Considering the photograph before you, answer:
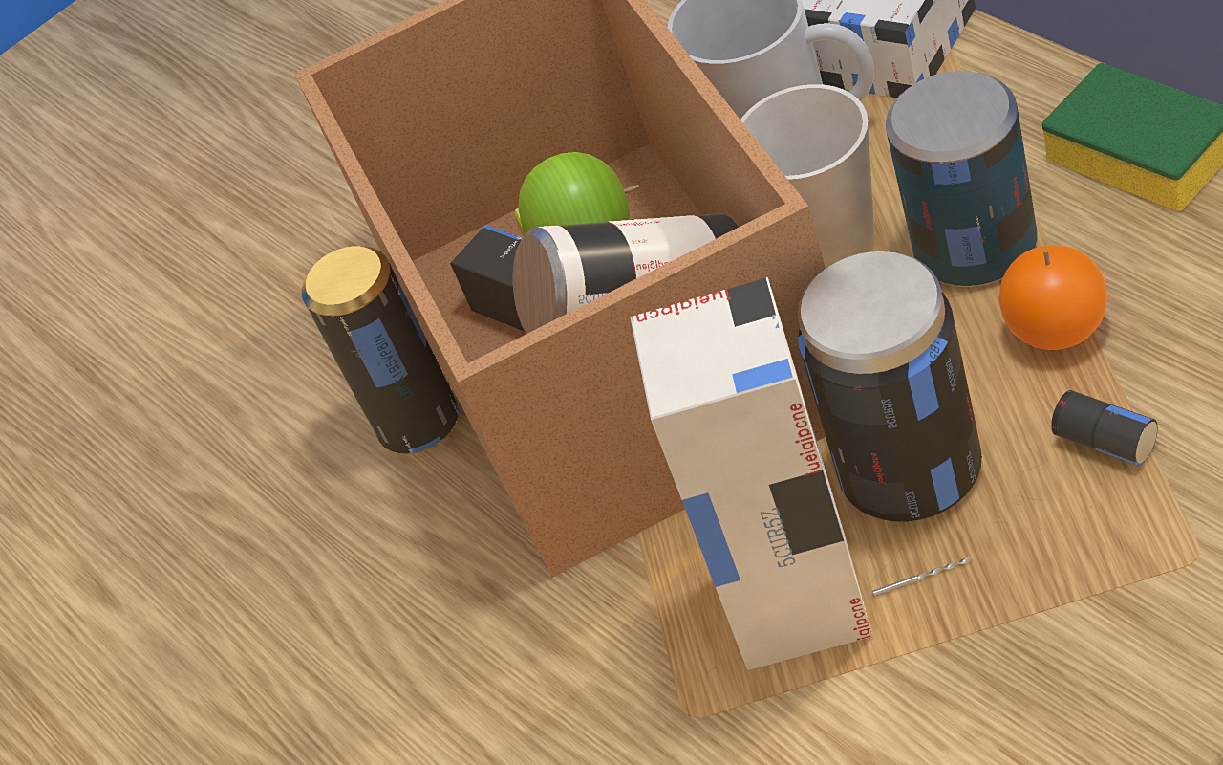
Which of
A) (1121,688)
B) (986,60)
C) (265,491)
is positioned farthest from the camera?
(986,60)

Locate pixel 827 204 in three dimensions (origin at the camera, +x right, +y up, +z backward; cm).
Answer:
(12.6, 10.3, -121.4)

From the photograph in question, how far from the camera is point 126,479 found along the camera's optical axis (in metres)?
1.314

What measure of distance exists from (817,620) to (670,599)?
100 mm

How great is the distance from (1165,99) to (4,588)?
76.2 cm

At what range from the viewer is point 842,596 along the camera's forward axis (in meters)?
1.062

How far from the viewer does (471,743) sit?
3.658ft

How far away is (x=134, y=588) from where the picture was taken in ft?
4.107

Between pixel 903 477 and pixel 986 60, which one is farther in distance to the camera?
pixel 986 60

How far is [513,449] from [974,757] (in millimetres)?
282

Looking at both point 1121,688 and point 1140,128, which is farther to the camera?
point 1140,128

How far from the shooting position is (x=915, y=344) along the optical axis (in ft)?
3.400

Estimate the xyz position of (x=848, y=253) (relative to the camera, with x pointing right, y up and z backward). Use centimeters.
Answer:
(14.2, 7.7, -125.5)

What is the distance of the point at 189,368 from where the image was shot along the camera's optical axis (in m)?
1.367

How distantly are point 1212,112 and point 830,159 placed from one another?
226mm

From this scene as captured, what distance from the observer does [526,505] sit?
112.8 centimetres

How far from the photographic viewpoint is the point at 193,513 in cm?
128.0
